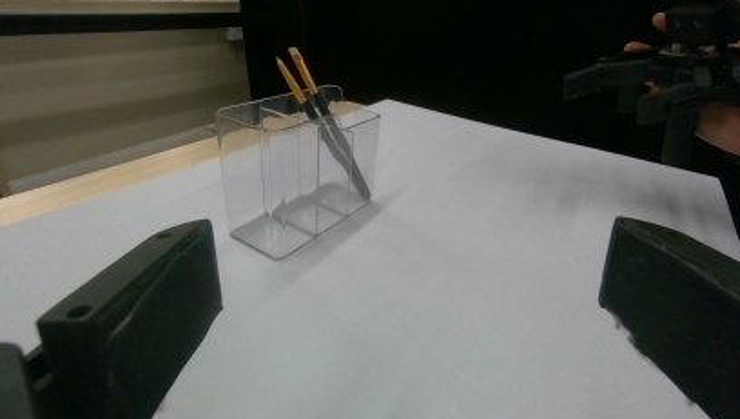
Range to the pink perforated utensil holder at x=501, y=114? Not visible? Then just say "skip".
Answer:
skip
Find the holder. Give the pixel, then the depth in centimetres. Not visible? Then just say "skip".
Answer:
x=298, y=175, 27.3 cm
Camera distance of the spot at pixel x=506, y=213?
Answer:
Roughly 38.4 cm
